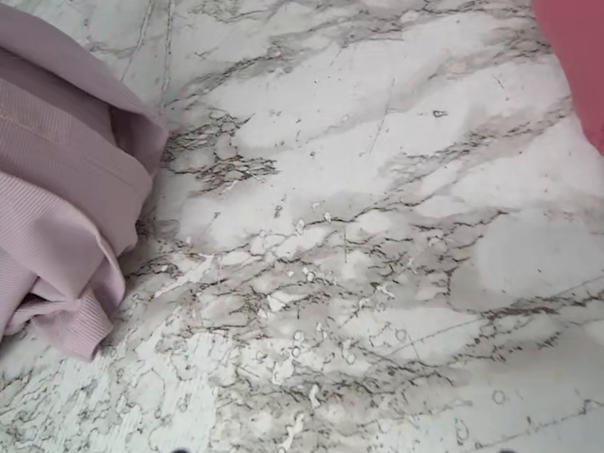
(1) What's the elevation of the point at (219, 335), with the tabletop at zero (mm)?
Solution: 0
